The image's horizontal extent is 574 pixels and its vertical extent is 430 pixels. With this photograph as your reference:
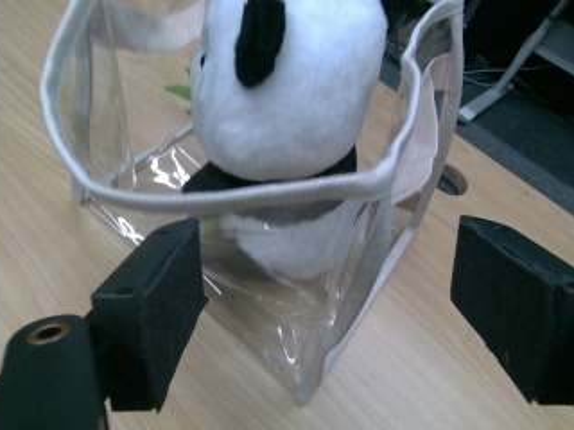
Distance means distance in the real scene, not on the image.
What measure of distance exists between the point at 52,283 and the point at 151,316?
266 millimetres

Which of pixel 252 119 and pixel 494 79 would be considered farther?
pixel 494 79

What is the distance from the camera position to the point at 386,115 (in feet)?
1.607

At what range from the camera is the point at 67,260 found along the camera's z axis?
0.981ft

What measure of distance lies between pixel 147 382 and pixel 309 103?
0.139 metres

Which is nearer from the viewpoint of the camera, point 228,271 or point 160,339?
point 160,339

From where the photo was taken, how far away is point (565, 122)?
6.031ft

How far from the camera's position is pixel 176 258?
3.13 inches

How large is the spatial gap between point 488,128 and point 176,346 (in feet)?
6.150

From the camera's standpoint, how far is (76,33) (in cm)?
15.6

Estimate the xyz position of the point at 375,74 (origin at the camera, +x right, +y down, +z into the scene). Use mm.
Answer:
(45, -71, 196)

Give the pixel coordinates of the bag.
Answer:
(313, 357)

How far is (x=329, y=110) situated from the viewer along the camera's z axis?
18.2cm

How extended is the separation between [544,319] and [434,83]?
0.226 metres

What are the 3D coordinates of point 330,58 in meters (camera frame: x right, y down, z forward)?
(0.020, -0.070, 0.173)

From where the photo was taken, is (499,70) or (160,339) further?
(499,70)

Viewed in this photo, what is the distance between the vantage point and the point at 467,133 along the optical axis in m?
1.615

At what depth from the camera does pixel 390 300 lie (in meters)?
0.335
